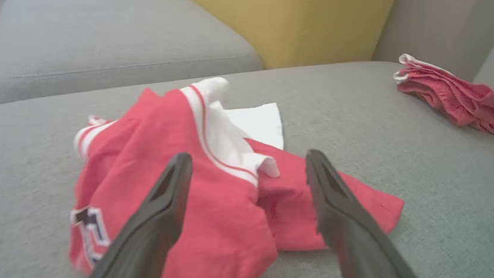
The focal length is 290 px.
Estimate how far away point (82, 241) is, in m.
0.168
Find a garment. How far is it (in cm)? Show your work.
Location: (469, 102)
Edge pixels: (455, 124), (471, 83)
Size in the image = √((471 − 455)² + (124 − 83)²) = 44 px
Physical size ≈ 5.8 cm
Distance = focal length × physical size ÷ size in the image = 290 × 5.8 ÷ 44 = 38.2 cm
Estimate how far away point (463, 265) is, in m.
0.230
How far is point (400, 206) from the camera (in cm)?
24.2
